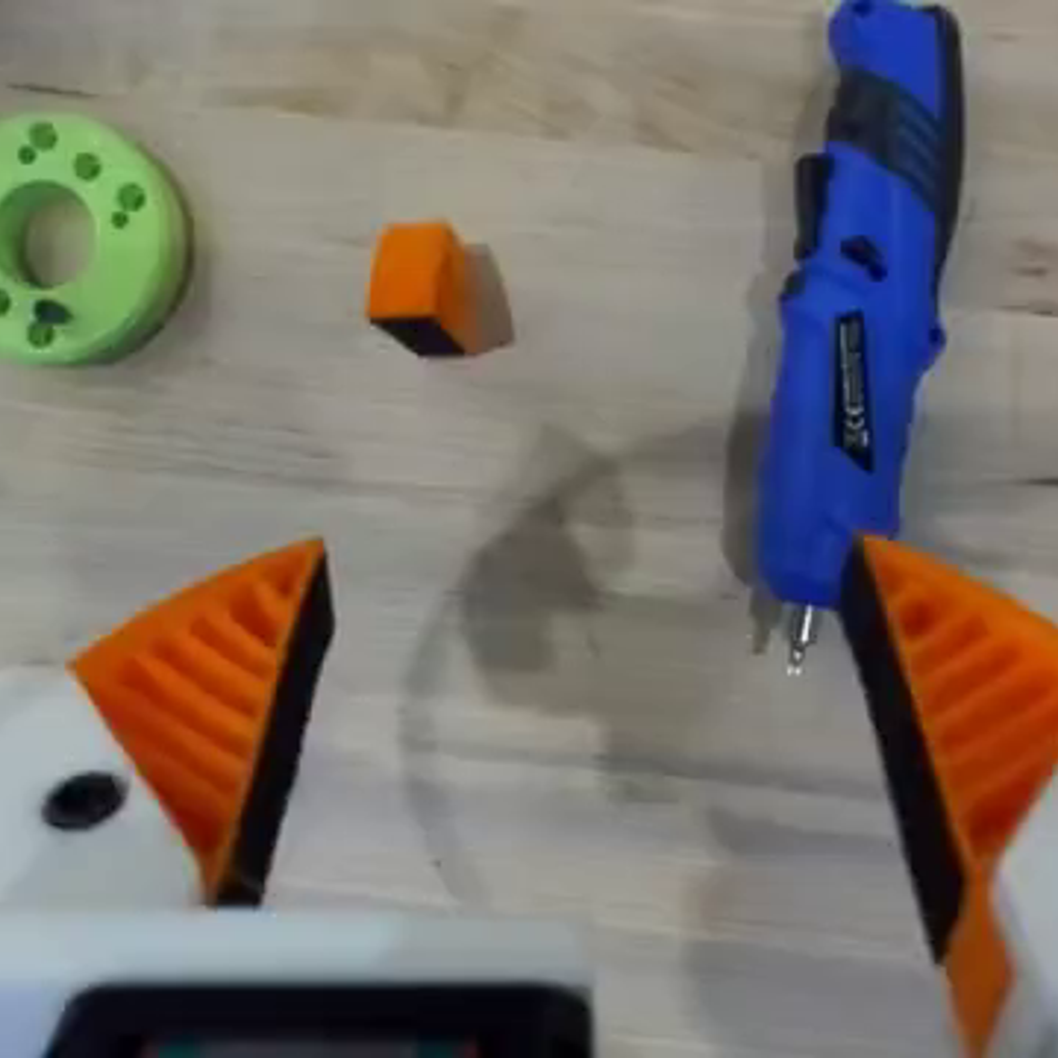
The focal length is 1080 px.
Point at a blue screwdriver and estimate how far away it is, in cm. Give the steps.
Location: (883, 186)
Edges: (782, 329), (942, 348)
Apparent span = sqrt((942 - 782)**2 + (348 - 329)**2) = 161 px
True span ~ 5.4 cm
Distance = focal length * true span / apparent span = 1080 * 5.4 / 161 = 36.2 cm
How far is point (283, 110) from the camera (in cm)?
39.4
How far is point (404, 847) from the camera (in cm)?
39.6
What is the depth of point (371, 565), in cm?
39.5
